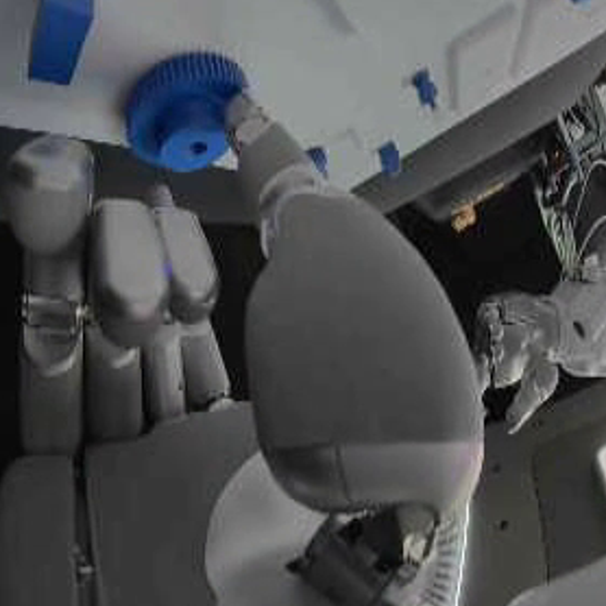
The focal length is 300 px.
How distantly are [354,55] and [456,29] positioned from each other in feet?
0.233

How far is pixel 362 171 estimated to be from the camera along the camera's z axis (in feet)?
1.063

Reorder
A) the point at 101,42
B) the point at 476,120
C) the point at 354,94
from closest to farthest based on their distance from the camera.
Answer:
the point at 101,42 → the point at 354,94 → the point at 476,120

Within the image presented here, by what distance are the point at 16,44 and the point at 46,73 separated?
3.5cm

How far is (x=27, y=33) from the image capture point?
0.046 metres

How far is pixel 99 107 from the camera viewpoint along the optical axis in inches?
3.54

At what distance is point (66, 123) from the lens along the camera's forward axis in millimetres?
87

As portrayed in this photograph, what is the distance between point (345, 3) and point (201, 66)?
0.063 metres

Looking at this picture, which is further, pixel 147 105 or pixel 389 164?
pixel 389 164

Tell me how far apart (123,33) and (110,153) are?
80mm

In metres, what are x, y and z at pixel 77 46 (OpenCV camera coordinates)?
(-0.050, -0.046, 0.042)

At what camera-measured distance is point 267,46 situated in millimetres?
103

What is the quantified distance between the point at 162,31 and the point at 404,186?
1.693ft

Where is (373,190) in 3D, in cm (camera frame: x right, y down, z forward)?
(11.8, -14.0, 45.8)

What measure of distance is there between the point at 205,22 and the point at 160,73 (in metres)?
0.024

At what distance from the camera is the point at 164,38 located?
77 mm

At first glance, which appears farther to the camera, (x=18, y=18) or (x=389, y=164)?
(x=389, y=164)

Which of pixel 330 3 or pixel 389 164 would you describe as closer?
pixel 330 3

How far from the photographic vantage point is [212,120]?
10.3 cm

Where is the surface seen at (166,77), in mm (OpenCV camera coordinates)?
(-48, -66, 85)

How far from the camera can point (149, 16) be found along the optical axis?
0.066 meters

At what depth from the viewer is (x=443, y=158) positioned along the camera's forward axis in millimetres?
435

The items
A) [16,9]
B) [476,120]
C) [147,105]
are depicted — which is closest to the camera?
[16,9]
